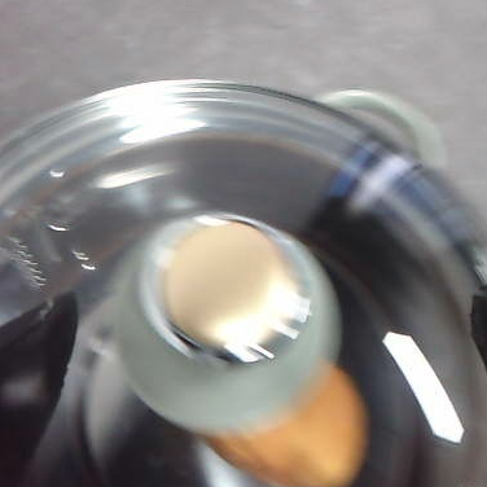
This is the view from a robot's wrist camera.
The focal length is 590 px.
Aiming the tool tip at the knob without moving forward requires 1.4 cm to the left and 2.3 cm down.
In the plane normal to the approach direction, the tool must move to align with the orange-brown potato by 0.9 cm to the right and 11.0 cm down.
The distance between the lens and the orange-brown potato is 23.9 cm.
